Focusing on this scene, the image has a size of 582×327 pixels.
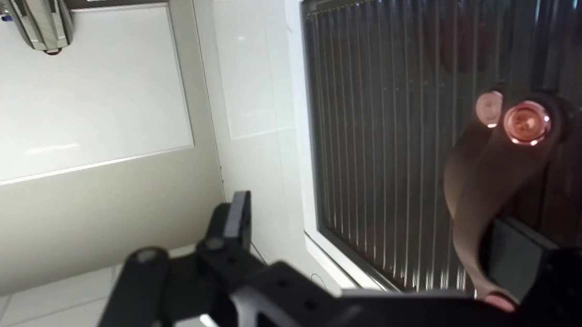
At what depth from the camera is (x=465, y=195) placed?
0.493 feet

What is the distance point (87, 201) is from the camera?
2.31 meters

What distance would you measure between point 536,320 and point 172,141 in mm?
2424

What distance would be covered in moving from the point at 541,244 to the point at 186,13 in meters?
2.34

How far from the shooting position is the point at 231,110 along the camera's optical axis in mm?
1829

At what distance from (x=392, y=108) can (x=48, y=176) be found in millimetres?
2468

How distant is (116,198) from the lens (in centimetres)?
235.7

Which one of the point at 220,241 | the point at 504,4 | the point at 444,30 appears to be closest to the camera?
the point at 220,241

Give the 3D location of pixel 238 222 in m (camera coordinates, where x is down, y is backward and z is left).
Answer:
(0.020, -0.129, 0.018)

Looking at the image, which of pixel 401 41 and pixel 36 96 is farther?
pixel 36 96

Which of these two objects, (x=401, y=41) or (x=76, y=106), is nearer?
(x=401, y=41)

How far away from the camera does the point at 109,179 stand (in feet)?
7.58

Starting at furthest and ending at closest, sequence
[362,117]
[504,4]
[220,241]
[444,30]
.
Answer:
[362,117]
[444,30]
[504,4]
[220,241]

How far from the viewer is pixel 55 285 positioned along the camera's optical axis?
7.718 ft

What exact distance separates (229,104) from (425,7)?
171.7 cm

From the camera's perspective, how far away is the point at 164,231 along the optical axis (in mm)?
2521

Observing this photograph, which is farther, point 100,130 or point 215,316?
point 100,130

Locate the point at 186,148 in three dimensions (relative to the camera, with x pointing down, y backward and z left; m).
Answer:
(-0.094, -2.404, 0.670)

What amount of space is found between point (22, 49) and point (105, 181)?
836 millimetres

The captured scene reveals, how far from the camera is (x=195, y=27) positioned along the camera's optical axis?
7.245ft

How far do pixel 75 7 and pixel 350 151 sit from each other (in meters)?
2.25

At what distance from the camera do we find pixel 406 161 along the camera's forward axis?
0.736ft

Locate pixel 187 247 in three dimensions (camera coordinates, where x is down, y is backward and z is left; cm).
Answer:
(58.5, -261.0, 71.6)
